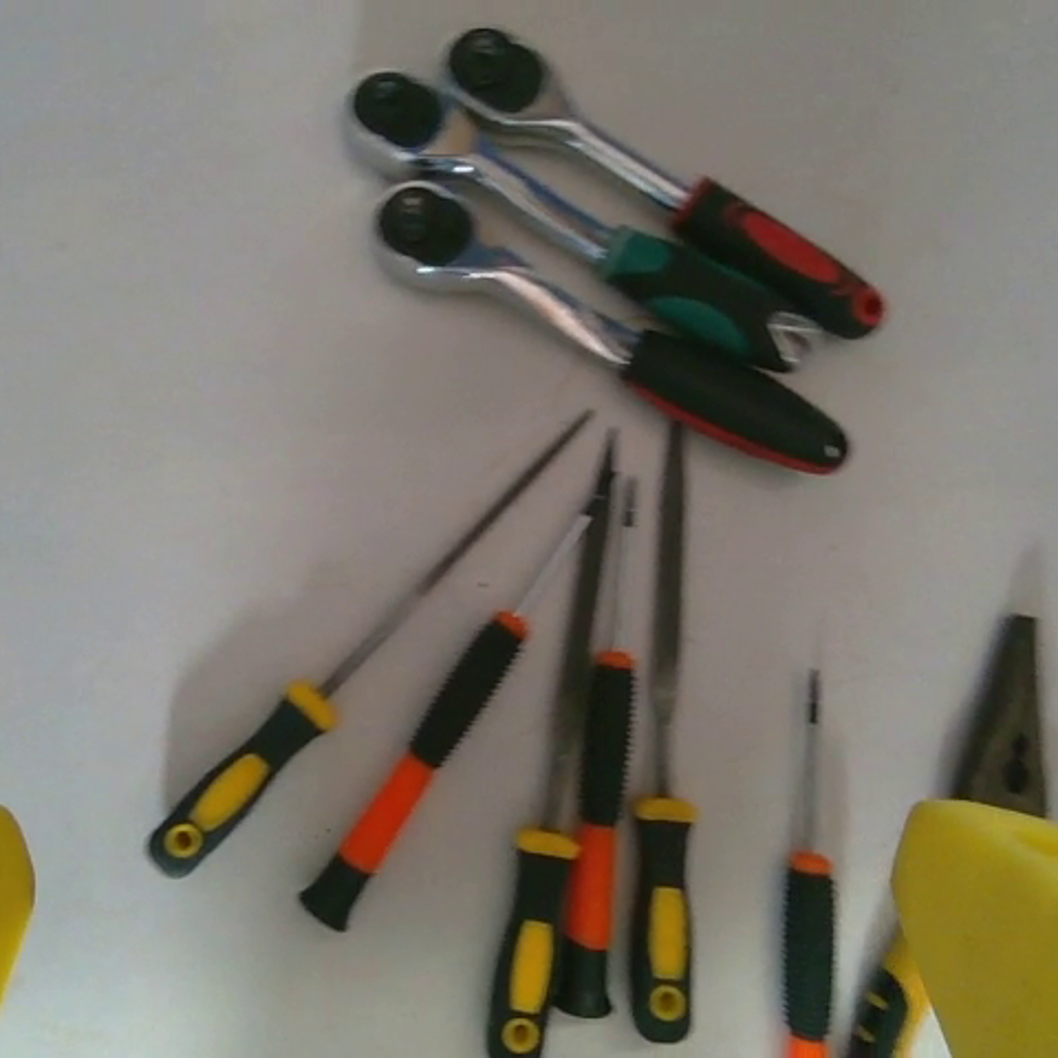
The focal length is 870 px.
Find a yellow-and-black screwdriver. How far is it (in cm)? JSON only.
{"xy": [228, 792], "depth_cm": 22.6}
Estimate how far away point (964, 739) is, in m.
0.246
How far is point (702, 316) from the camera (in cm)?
24.2
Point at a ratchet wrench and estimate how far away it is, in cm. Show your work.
Location: (497, 78)
Edge pixels: (450, 47), (865, 334)
Apparent size = √((865 − 450)² + (334 − 47)²) = 505 px
Physical size ≈ 14.6 cm
Distance = focal length × physical size / apparent size = 870 × 14.6 / 505 = 25.2 cm
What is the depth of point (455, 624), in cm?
24.6
